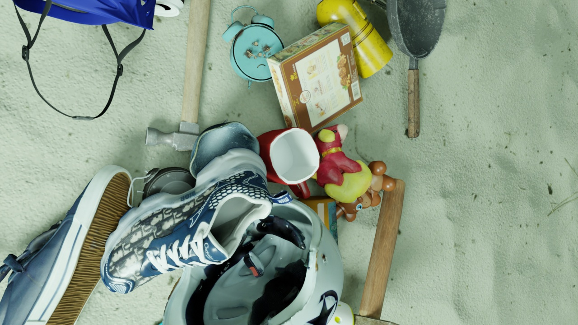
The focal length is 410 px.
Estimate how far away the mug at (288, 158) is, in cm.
66.6
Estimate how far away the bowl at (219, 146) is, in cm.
62.3
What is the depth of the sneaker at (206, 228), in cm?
54.7
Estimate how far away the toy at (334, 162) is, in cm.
70.2
